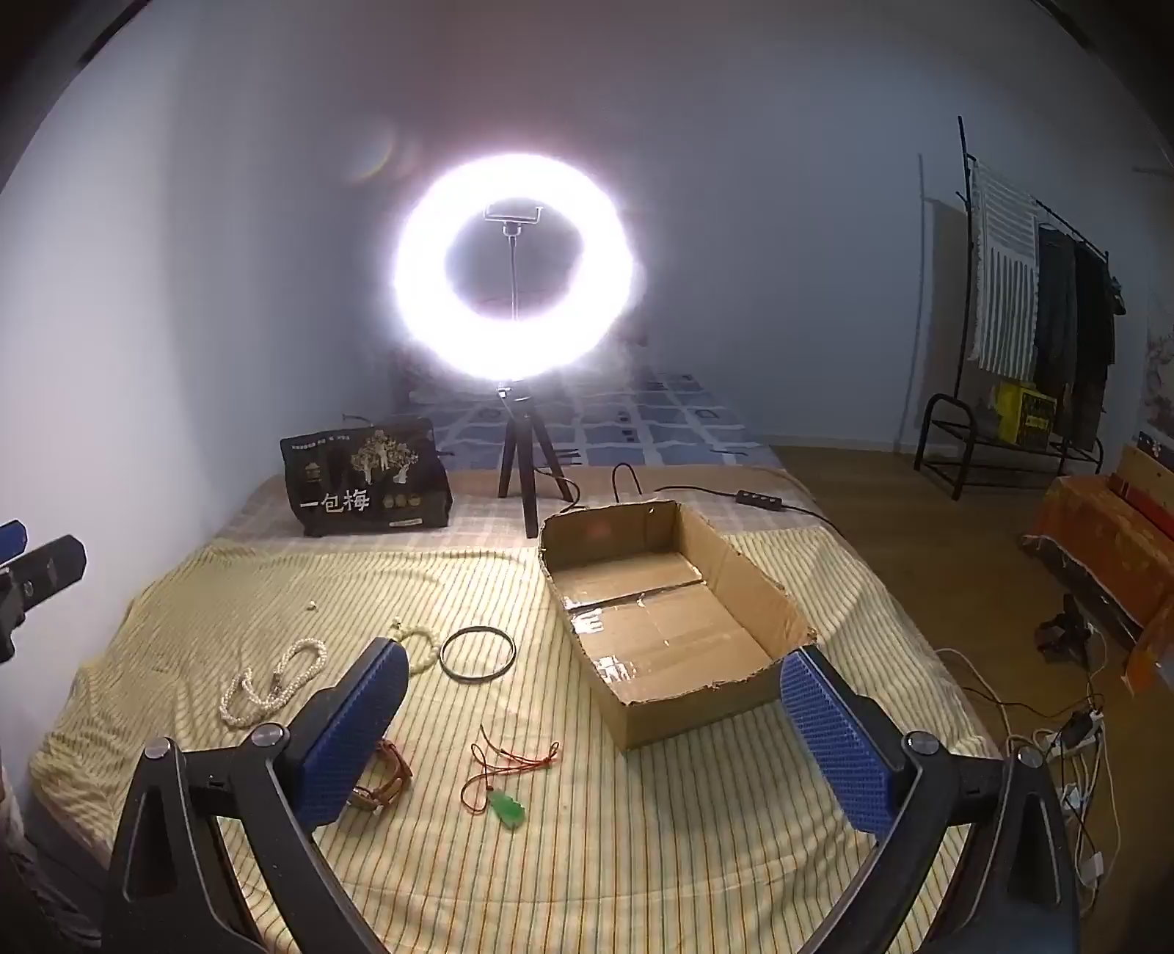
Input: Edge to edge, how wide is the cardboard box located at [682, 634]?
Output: approx. 0.182 metres
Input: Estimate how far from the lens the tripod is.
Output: approx. 0.577 metres
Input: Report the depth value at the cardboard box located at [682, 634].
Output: approx. 0.401 metres
